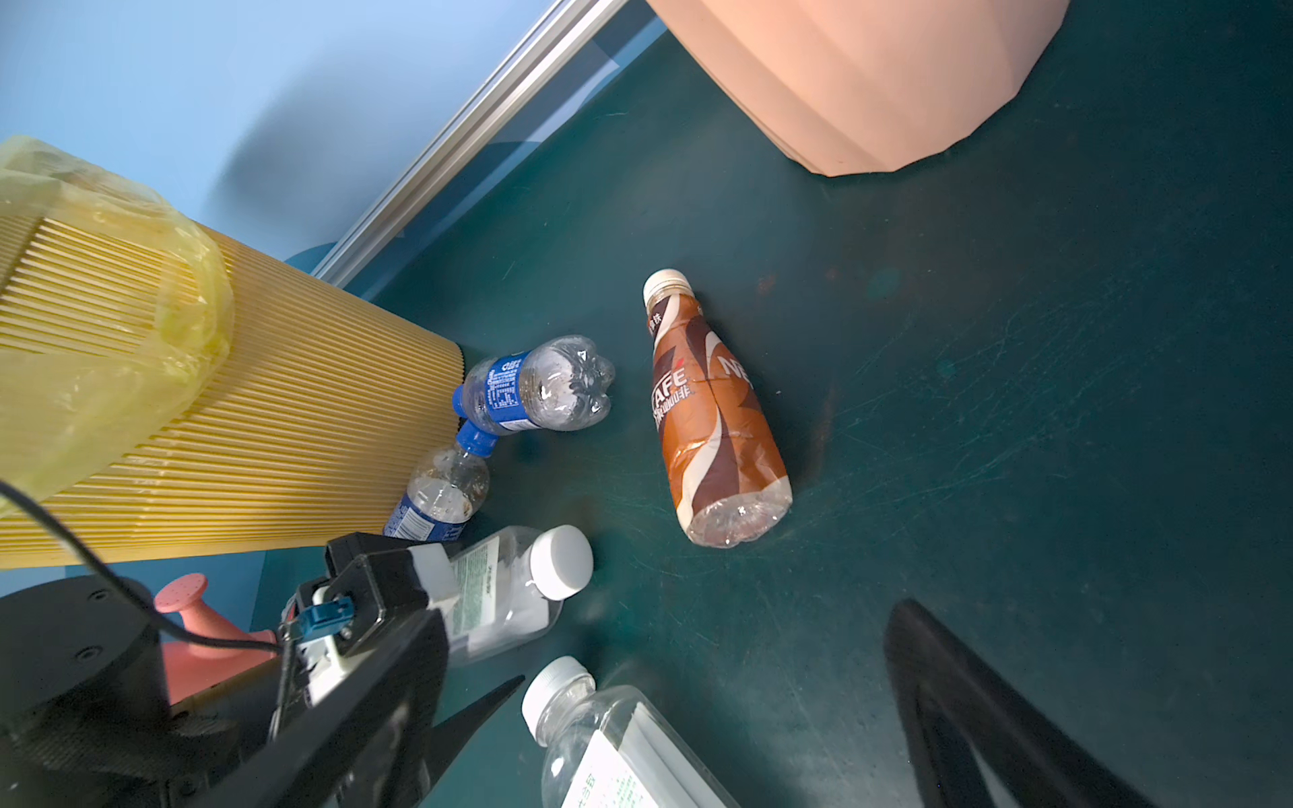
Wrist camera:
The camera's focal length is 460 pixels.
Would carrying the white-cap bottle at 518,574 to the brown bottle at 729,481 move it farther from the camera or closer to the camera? Closer.
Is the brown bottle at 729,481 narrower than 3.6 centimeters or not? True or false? False.
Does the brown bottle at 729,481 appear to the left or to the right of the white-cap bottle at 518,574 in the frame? Right.
